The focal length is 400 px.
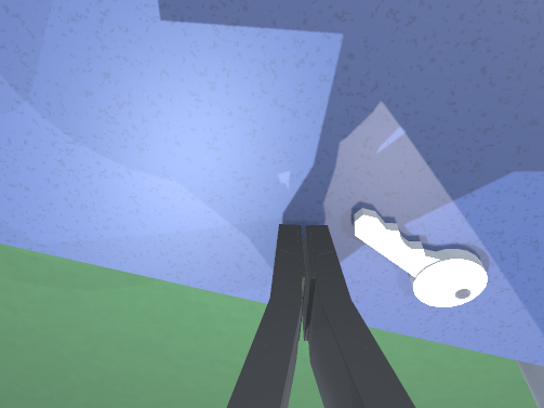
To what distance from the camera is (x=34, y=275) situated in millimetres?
1460

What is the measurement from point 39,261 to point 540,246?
1.601 meters

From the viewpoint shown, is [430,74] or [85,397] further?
[85,397]

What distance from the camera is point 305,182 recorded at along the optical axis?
9.2cm

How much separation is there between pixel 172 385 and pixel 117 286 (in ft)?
2.263

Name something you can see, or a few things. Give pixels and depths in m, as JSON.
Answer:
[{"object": "key", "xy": [425, 266], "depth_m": 0.101}]

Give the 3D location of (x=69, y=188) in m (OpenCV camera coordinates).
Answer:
(-0.049, -0.004, 0.098)

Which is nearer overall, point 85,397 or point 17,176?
point 17,176

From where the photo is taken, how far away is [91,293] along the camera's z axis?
1503 millimetres

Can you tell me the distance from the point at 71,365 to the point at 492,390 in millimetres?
1872

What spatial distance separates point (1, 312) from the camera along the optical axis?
5.271ft

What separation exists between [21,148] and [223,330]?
1.589 metres

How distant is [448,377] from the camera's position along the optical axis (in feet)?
5.524

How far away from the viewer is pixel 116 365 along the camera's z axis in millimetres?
1791

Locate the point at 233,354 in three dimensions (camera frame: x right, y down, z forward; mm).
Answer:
(-166, 636, 1683)

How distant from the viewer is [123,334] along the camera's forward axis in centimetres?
164.8

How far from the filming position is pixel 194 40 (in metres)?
0.075
